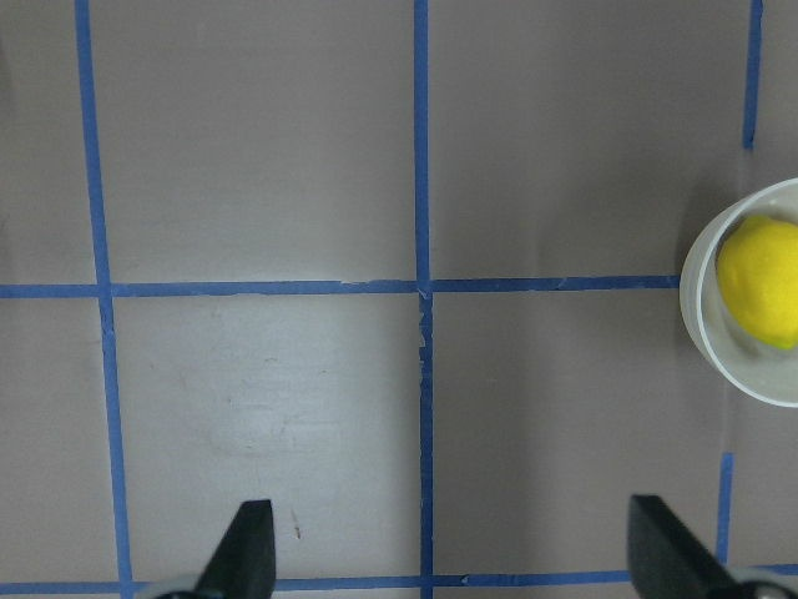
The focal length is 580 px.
forward gap from the jaw tips along the gripper's axis to the lemon at <757, 258> - 241 mm
Image up/down needed from the gripper axis for the lemon at <757, 258> - Up
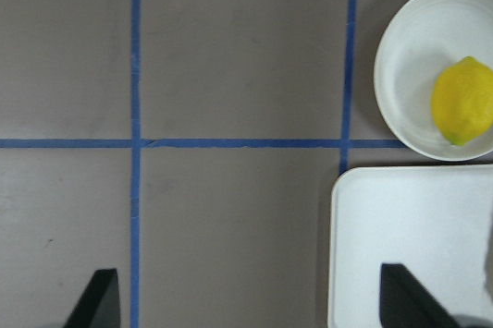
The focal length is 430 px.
forward gap from the jaw tips along the gripper's axis to the lemon at <466, 98> - 291 mm
Image up/down needed from the gripper axis for the lemon at <466, 98> - Up
